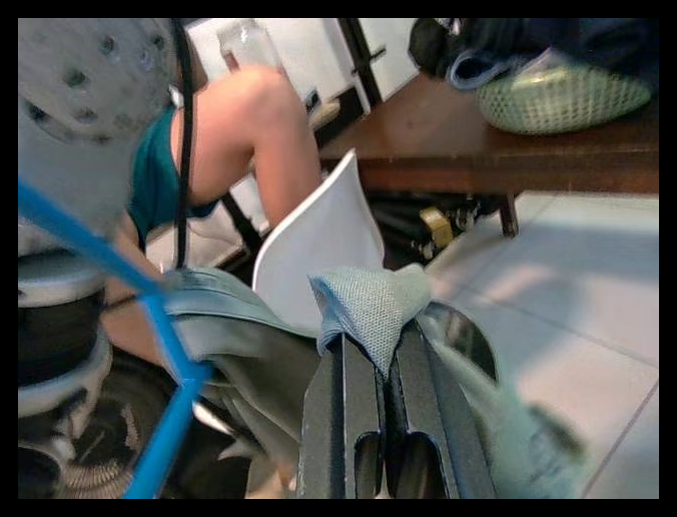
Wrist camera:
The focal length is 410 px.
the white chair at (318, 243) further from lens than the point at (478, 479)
yes
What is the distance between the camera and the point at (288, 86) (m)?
The camera is separated from the point at (288, 86) by 0.619 m.
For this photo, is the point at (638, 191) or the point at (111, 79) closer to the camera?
Of the point at (638, 191) and the point at (111, 79), the one in front from the camera's view is the point at (111, 79).
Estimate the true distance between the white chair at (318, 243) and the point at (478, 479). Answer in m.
The distance of the white chair at (318, 243) from the point at (478, 479) is about 0.528 m.
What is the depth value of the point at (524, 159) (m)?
The estimated depth of the point at (524, 159) from the camera is 0.533 m.
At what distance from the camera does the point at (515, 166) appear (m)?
The point at (515, 166) sits 0.548 m from the camera.
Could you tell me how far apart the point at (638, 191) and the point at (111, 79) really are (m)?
As the crow flies, the point at (638, 191) to the point at (111, 79) is 0.538 m.
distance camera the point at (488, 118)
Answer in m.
The range from the camera to the point at (488, 118) is 0.602 m.
